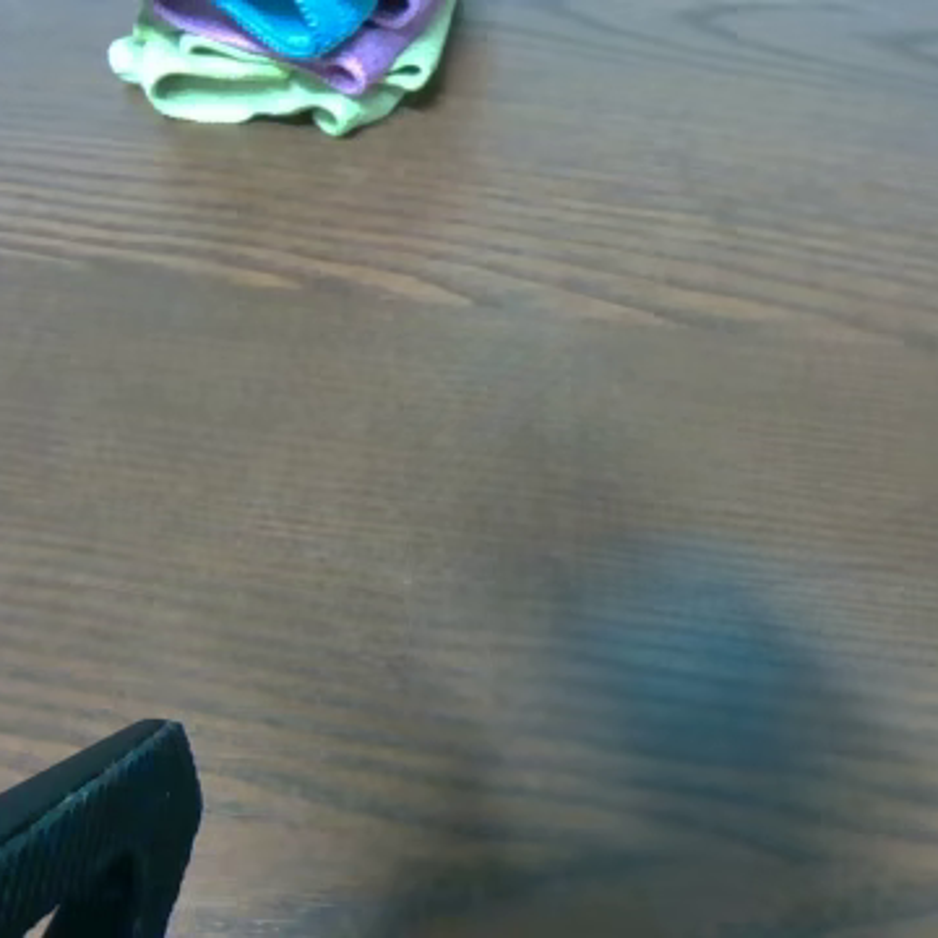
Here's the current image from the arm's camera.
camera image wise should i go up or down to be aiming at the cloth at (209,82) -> up
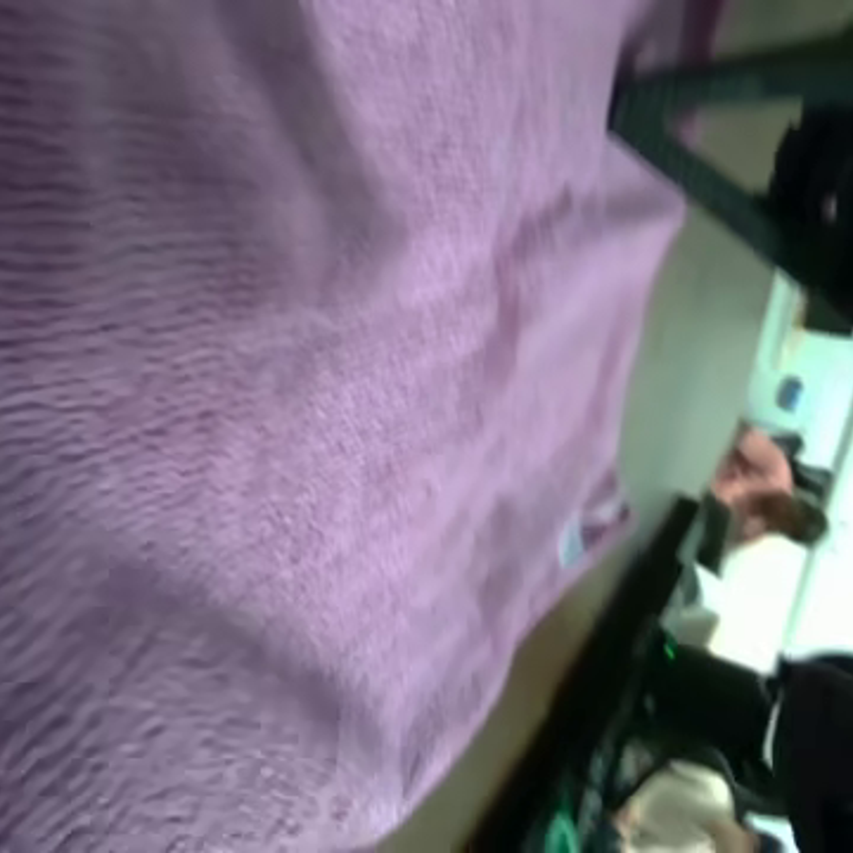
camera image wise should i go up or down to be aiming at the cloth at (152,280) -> up
